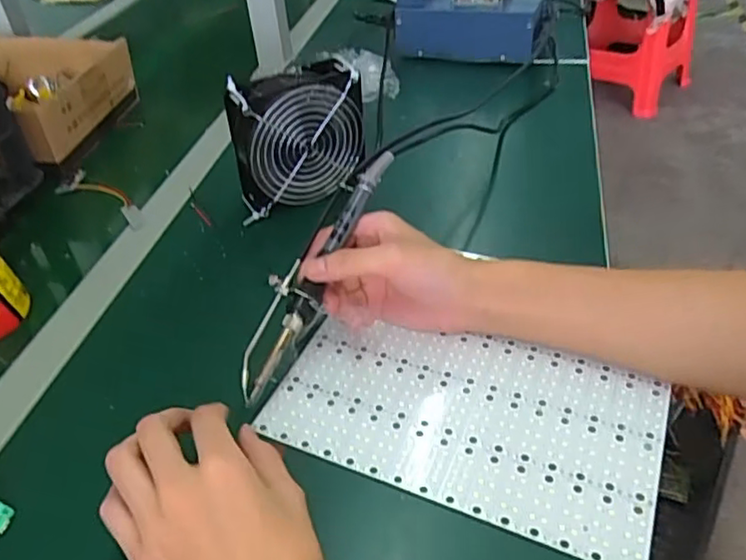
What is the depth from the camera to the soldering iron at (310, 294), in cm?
45.6
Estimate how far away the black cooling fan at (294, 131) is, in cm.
59.1
